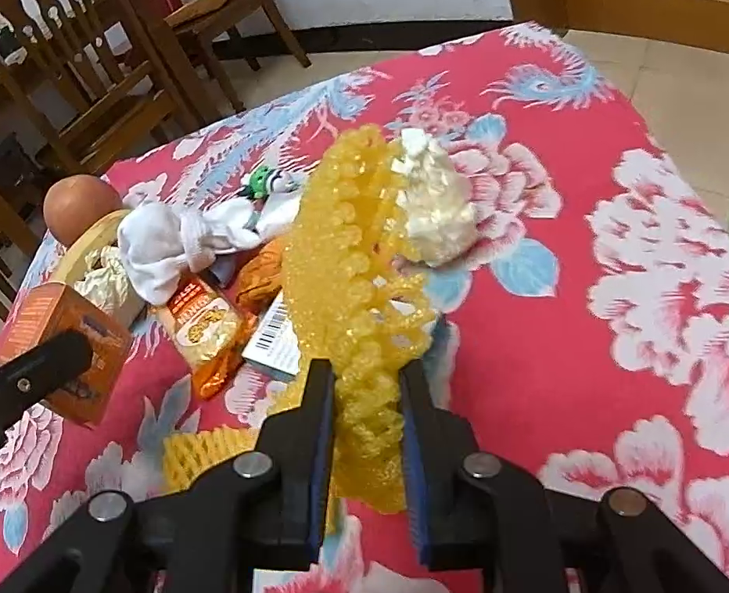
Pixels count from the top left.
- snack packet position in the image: (205, 324)
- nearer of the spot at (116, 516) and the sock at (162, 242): spot at (116, 516)
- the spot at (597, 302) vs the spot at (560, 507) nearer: spot at (560, 507)
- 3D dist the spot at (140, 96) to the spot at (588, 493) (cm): 130.6
